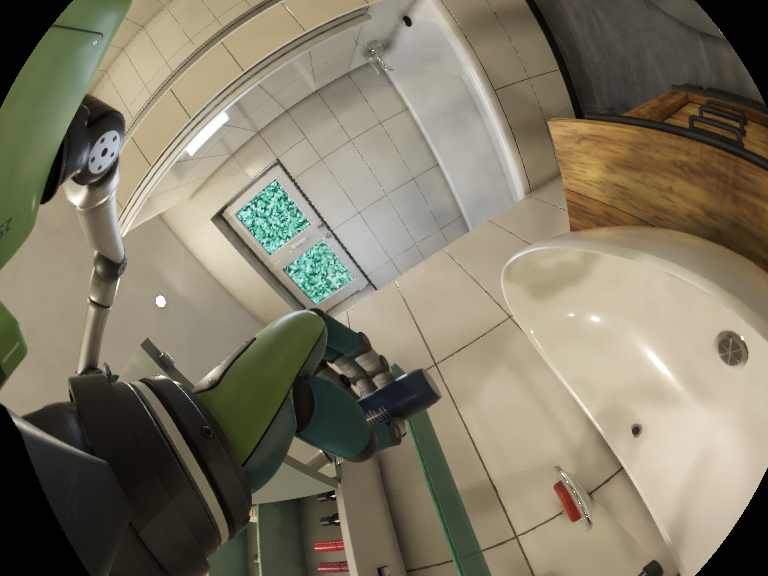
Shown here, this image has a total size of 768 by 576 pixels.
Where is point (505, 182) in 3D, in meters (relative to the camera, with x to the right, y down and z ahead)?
(0.803, -0.697, 1.459)

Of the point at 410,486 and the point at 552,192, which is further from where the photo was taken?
the point at 552,192

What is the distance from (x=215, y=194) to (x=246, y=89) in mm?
992

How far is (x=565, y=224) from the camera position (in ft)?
1.996

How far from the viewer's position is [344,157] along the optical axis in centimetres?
132.2

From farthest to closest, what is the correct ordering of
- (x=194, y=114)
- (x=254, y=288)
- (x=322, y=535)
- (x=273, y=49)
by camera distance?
(x=254, y=288), (x=194, y=114), (x=273, y=49), (x=322, y=535)

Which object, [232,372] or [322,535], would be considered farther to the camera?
[322,535]

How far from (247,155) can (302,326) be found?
1.512 meters

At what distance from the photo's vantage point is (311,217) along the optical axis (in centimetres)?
156.5

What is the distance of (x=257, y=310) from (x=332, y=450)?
6.056 ft

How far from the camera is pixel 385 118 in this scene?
4.080 ft

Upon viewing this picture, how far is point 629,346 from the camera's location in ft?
0.816

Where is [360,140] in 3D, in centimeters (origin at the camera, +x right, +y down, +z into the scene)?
(-13.4, -84.1, 128.7)

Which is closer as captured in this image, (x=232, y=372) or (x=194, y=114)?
(x=232, y=372)

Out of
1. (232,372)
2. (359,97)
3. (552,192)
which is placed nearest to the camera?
(232,372)

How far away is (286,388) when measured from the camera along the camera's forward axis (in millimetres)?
81

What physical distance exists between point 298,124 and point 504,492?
1.656 m

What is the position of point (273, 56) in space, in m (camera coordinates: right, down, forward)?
(-0.301, -0.631, 0.445)

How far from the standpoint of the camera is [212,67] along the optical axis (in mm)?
400

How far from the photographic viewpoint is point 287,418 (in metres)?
0.074

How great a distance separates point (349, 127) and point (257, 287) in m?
1.189

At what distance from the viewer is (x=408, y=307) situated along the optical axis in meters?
0.739

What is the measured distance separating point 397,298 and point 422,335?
192mm
